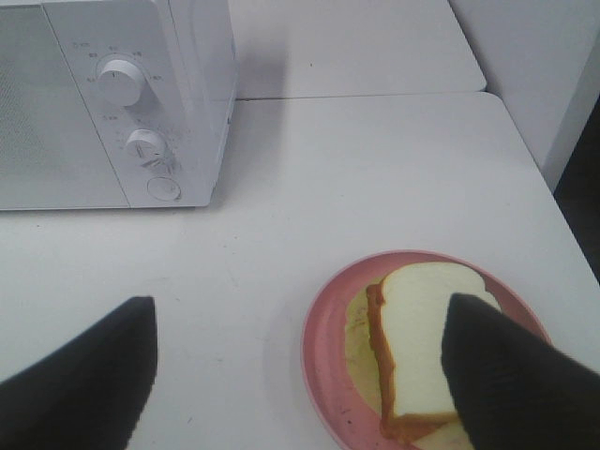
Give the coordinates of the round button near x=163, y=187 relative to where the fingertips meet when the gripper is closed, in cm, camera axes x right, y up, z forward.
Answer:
(-15.0, 5.2, 39.4)
